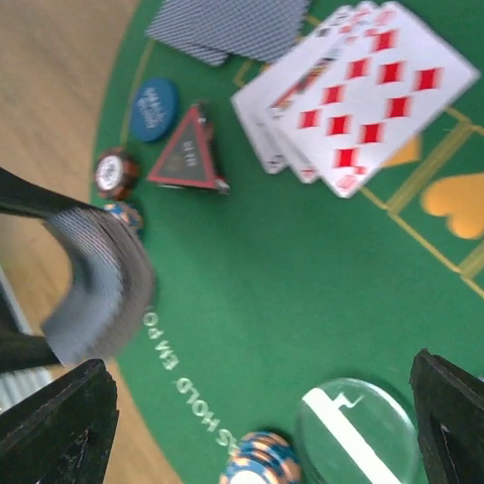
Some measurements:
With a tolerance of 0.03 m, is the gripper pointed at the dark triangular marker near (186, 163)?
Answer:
nope
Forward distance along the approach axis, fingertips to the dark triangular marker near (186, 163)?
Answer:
Looks like 184 mm.
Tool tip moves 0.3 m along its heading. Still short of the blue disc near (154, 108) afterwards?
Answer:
nope
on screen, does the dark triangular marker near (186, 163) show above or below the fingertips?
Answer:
The dark triangular marker near (186, 163) appears above the fingertips in the photo.
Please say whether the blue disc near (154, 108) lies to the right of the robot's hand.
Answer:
nope
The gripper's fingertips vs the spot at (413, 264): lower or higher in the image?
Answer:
In the image, the gripper's fingertips appear lower than the spot at (413, 264).
